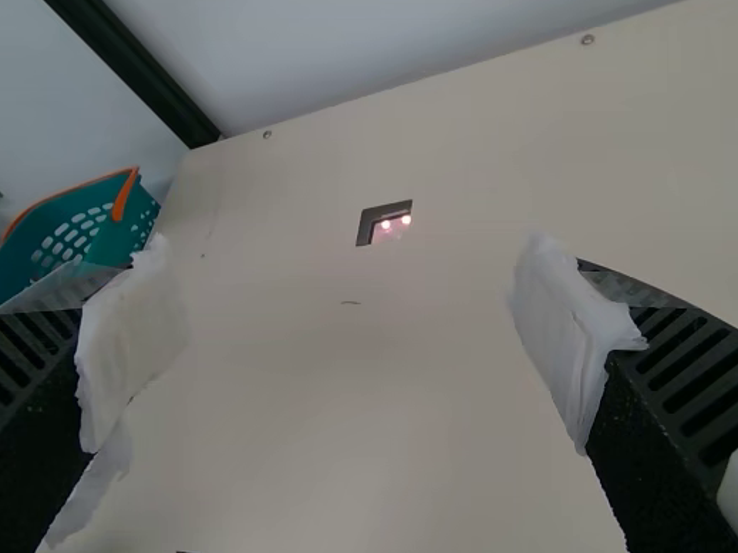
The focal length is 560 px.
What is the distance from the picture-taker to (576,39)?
0.604m

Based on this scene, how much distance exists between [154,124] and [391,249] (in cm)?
54.0

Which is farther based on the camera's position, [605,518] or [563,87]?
[563,87]

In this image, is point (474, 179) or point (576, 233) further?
point (474, 179)

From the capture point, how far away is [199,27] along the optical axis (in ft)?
2.422

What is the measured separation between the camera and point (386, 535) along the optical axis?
0.427m

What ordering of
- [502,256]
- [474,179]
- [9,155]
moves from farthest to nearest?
[9,155] > [474,179] > [502,256]

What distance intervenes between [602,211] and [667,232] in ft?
0.188

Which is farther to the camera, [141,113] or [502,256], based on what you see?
[141,113]

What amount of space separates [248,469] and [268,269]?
0.227m

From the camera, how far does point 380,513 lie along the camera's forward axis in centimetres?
43.8

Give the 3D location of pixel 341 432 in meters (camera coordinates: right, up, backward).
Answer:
(-0.023, -0.137, -0.490)

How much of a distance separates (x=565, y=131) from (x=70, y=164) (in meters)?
0.883

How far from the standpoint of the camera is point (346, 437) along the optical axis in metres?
0.486

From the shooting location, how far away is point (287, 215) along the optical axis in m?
0.678

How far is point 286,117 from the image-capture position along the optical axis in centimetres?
84.5

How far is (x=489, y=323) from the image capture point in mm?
478

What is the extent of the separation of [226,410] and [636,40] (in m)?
0.562

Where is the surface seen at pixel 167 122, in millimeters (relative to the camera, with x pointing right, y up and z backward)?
(-303, 230, -841)

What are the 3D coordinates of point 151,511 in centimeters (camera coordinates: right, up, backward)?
(-21.1, -22.8, -54.2)

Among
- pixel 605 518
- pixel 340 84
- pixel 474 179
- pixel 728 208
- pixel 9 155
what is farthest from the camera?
pixel 9 155

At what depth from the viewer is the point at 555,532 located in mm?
375

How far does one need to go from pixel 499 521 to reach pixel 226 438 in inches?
10.92
